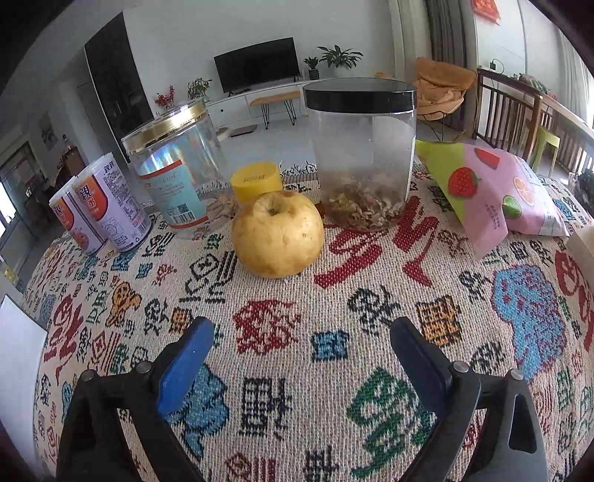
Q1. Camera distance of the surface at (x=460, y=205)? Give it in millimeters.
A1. 152 millimeters

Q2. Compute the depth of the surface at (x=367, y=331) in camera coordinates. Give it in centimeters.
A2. 13.3 centimeters

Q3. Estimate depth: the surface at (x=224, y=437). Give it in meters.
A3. 0.099 meters

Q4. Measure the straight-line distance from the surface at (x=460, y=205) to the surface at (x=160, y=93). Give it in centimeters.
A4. 313.7 centimeters

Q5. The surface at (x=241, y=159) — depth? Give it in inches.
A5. 64.7 inches

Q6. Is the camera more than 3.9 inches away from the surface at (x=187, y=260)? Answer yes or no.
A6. Yes

